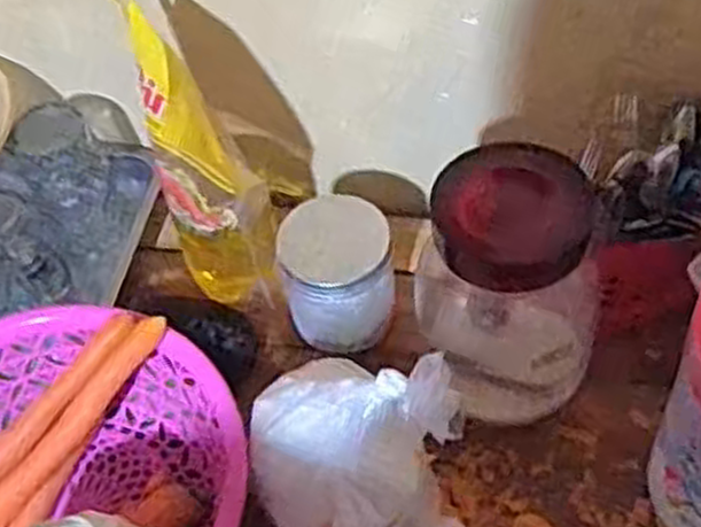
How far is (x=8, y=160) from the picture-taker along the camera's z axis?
0.778 meters

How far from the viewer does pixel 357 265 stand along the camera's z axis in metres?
0.708

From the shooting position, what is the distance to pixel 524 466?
0.688 metres

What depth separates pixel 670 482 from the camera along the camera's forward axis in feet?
1.940

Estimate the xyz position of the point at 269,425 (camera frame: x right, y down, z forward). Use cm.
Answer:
(-5.3, 10.5, 59.6)

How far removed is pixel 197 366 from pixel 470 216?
0.702 ft

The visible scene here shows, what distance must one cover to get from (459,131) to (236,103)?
0.665 feet

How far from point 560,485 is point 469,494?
6.9 centimetres

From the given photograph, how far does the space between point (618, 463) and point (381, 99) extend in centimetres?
34.7

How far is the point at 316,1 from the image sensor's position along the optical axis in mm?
713

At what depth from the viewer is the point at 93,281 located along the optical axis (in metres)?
0.863

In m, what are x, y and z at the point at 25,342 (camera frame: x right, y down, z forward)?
(-0.239, 0.058, 0.677)

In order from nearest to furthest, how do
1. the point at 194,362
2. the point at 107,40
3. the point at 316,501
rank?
the point at 316,501 < the point at 194,362 < the point at 107,40

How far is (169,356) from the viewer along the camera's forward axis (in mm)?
661

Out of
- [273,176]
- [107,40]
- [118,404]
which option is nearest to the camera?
[118,404]

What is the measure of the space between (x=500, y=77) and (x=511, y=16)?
58 mm

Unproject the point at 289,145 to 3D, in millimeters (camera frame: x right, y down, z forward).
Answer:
(-57, -110, 857)

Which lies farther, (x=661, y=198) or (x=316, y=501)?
(x=661, y=198)

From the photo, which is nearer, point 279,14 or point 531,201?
point 531,201

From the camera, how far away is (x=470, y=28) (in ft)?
2.274

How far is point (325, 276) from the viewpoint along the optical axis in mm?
714

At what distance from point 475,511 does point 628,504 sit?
0.111 meters
